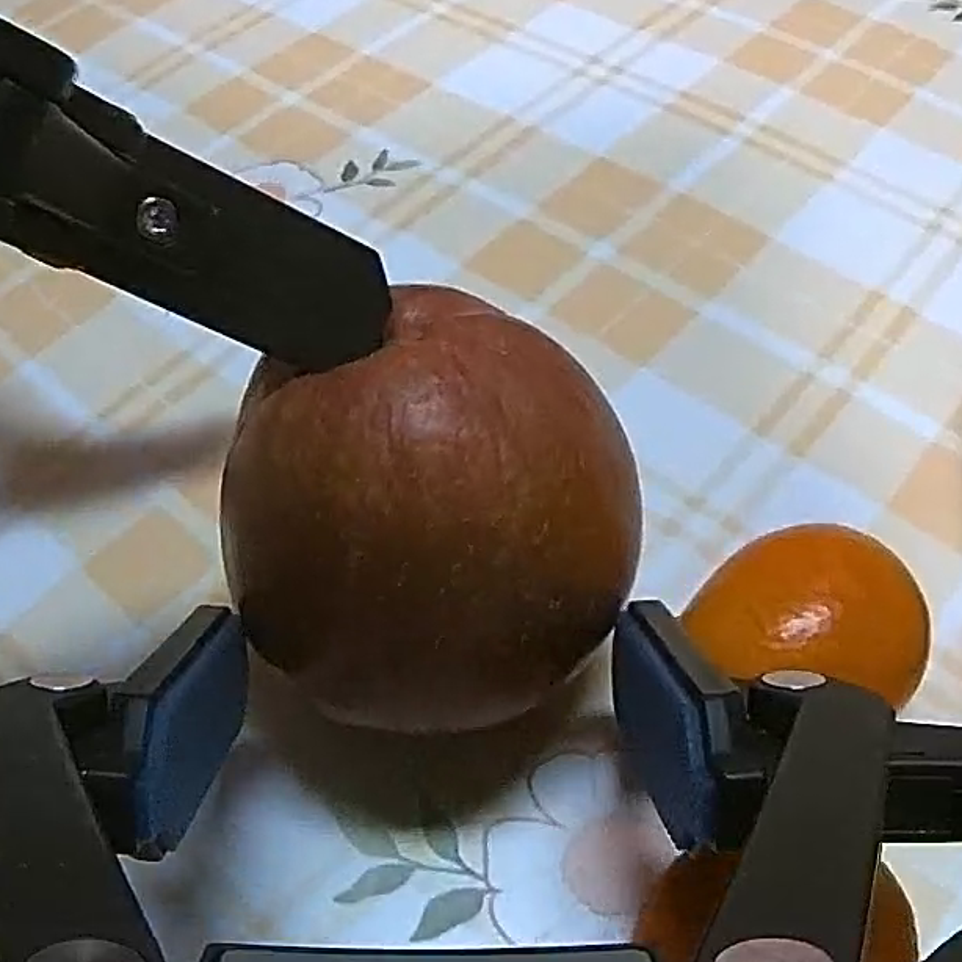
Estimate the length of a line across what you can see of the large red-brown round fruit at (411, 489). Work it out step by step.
Physical size ≈ 4.6 cm
Opposite edges: (343, 365), (531, 707)
Apparent size = √((531 − 343)² + (707 − 365)²) = 390 px
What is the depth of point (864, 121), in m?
0.277
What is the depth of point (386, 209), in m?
0.271
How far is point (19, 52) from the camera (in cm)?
9.8
